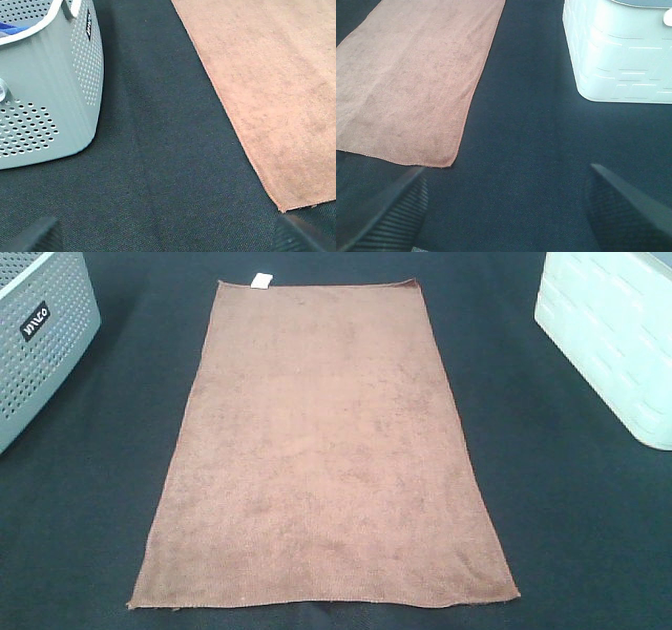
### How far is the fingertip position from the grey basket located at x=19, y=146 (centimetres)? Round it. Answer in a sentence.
That's about 36 cm.

